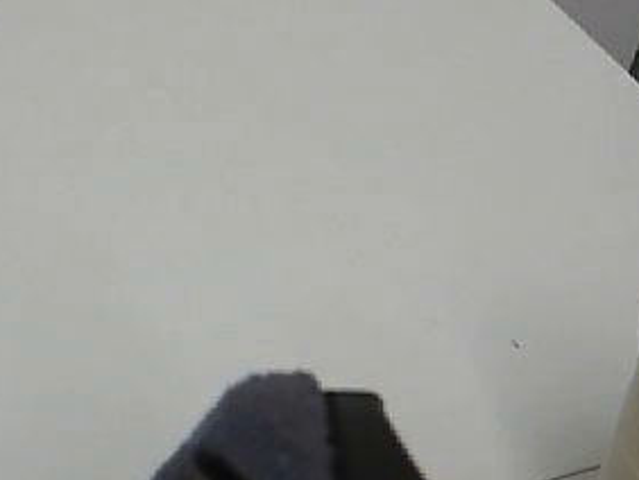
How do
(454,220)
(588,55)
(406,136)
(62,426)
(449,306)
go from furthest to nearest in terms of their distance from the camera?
(588,55)
(406,136)
(454,220)
(449,306)
(62,426)

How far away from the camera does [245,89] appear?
0.89 metres

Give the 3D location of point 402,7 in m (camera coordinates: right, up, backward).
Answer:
(0.076, 0.214, -1.019)

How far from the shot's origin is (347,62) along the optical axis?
3.075 ft

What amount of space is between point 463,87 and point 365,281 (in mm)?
265

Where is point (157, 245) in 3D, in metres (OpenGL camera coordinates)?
(-0.107, -0.004, -0.738)

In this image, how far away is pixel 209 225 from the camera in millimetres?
758

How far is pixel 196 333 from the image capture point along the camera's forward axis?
683 millimetres

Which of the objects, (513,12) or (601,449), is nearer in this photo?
(601,449)

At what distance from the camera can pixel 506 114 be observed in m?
0.91

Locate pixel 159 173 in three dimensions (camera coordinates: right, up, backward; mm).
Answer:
(-114, 48, -794)

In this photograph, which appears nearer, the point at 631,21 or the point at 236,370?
the point at 236,370

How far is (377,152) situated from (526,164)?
0.12 meters

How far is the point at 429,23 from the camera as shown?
1004mm

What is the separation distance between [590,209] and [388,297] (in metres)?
0.20

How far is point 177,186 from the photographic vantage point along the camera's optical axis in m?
0.78

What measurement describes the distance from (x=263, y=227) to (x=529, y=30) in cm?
38.8

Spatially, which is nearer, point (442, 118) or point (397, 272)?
point (397, 272)

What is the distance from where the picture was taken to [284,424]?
10.8cm

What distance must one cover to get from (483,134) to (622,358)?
0.24 meters

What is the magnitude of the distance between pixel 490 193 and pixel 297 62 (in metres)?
0.21

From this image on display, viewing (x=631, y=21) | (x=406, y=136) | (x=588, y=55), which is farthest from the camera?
(x=631, y=21)

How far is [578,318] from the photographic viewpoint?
29.14 inches
